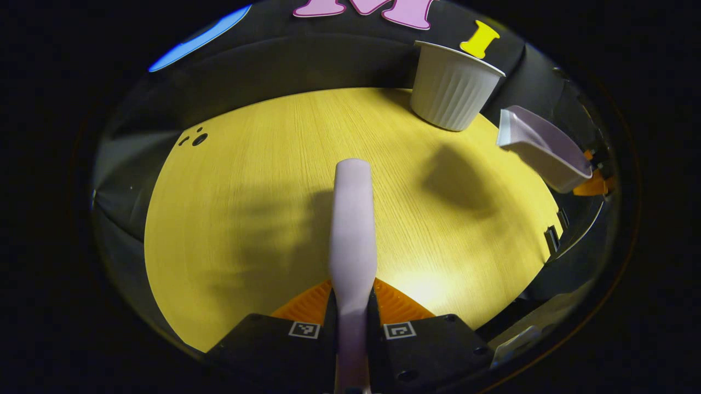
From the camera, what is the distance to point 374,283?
4.87 inches

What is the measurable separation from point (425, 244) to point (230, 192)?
1.067ft

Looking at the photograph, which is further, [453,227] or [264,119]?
[264,119]

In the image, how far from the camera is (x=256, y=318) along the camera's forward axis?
0.204 feet

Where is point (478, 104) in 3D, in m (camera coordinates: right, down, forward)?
(0.319, -0.270, 0.279)

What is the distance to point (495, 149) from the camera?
14.74 inches

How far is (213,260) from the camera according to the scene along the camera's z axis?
0.19m

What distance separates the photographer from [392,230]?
0.24 m

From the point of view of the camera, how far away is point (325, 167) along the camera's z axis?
0.29 meters

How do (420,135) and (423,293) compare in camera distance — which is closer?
(423,293)

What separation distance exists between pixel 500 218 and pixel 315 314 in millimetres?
375

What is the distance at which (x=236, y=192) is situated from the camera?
9.86 inches

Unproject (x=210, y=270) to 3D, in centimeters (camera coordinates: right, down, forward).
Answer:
(-20.9, 11.9, 18.0)

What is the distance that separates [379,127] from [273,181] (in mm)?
259

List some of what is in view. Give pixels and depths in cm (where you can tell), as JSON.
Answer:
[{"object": "bin", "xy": [452, 87], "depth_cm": 26.7}, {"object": "dustpan", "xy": [542, 148]}, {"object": "small broom", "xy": [352, 218], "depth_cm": 11.9}, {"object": "yellow wooden table", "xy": [263, 180], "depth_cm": 26.7}]

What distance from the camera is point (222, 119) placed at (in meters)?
0.36

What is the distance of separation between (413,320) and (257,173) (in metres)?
0.31

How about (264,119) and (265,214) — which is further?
(264,119)
